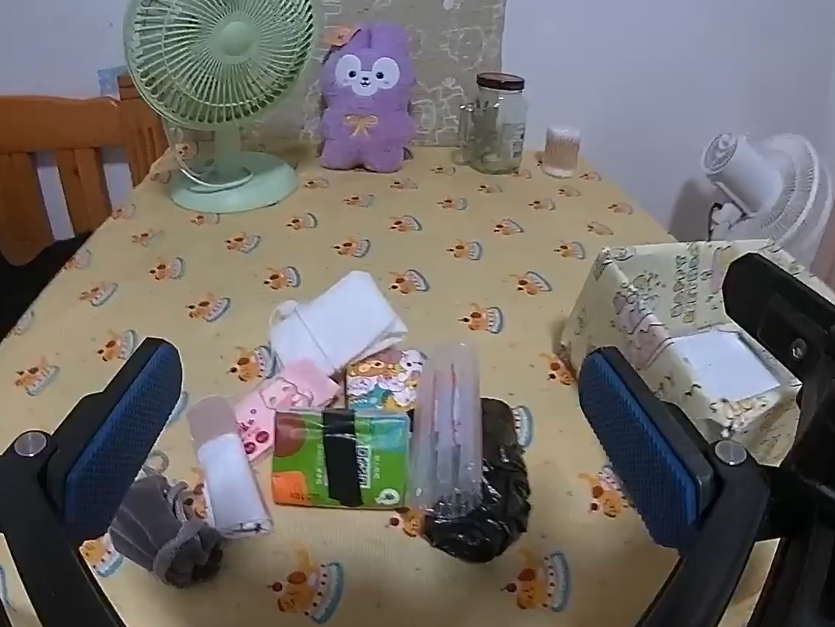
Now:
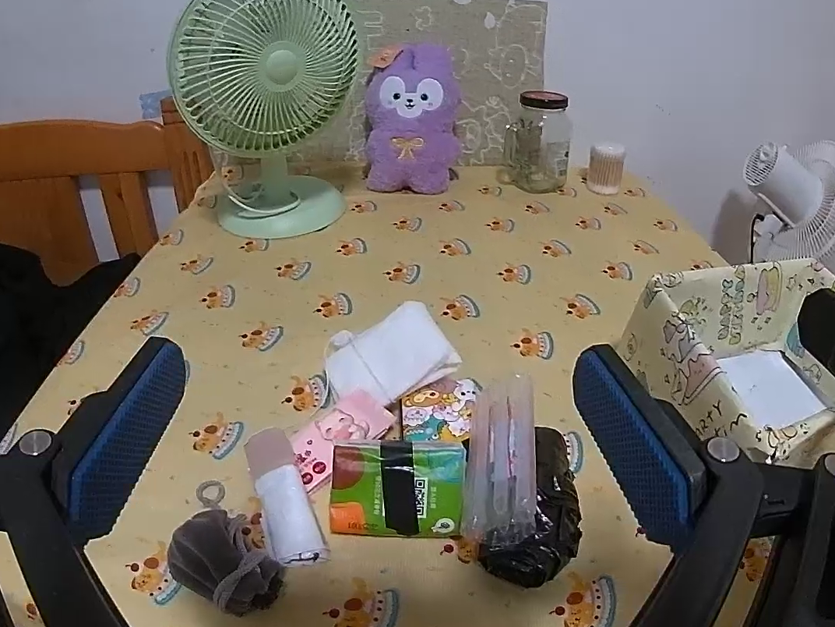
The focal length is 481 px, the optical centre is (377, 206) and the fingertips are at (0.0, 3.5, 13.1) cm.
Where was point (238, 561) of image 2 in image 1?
[177, 529]
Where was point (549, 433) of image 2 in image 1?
[497, 405]
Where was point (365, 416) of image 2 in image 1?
[309, 385]
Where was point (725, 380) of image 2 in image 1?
[677, 352]
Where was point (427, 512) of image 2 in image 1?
[370, 482]
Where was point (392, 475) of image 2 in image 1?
[334, 443]
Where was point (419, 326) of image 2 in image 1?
[365, 296]
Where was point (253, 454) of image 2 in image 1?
[196, 423]
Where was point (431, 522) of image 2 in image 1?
[375, 492]
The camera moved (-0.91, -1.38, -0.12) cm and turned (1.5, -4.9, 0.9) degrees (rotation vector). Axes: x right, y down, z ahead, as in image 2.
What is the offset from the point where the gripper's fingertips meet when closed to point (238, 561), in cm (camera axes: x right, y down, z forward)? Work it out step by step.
Same point in image 1: (177, 529)
Lens distortion: too large to triangulate
Depth by eye ≈ 17.7 cm
Right of the camera ≈ -6.6 cm
Down from the camera ≈ 17.0 cm
Offset = (right, down, depth) - fingertips = (-6.6, 17.0, 17.7) - (0.0, 3.5, 13.1) = (-6.6, 13.5, 4.6) cm
Between the fingers? no
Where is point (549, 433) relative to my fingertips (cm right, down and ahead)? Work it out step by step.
Same point in image 1: (497, 405)
Lens distortion: too large to triangulate
Depth by eye ≈ 25.7 cm
Right of the camera ≈ 10.5 cm
Down from the camera ≈ 13.9 cm
Offset = (right, down, depth) - fingertips = (10.5, 13.9, 25.7) - (0.0, 3.5, 13.1) = (10.5, 10.4, 12.6) cm
Between the fingers? no
